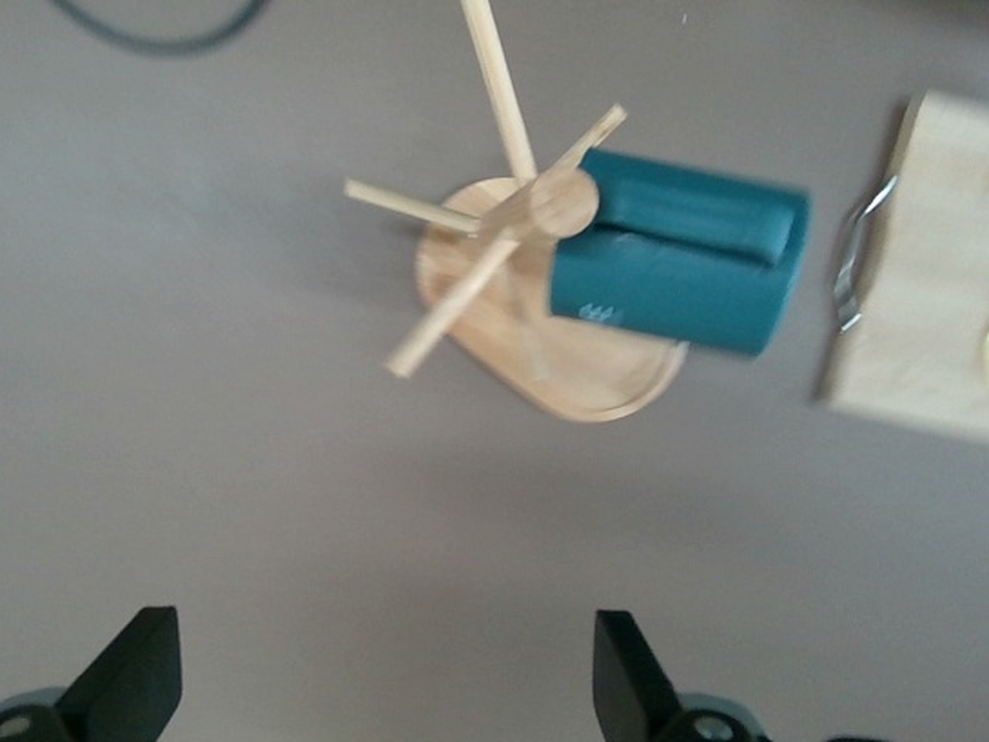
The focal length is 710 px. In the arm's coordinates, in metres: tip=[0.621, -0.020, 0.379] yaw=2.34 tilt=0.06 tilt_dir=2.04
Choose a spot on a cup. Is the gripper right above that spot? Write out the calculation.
Cup: pixel (670, 256)
Where the gripper would land: (387, 413)
Offset right in the image: about 0.116 m
Offset up in the image: about 0.098 m
Image right, in the arm's axes = (cos(yaw), sin(yaw)) = (cos(2.34), sin(2.34)) = (-0.696, 0.718)
Image up, in the arm's axes = (-sin(yaw), cos(yaw)) = (-0.718, -0.696)
Move = offset right * image right + offset up * image up = 0.116 * (-0.696, 0.718) + 0.098 * (-0.718, -0.696) = (-0.151, 0.015) m
New position = tip + move = (0.621, -0.020) + (-0.151, 0.015) = (0.470, -0.005) m
Distance to move = sqrt((-0.151)^2 + 0.015^2) = 0.152 m
Lined up (within 0.02 m)? 0.152 >= 0.02, so no
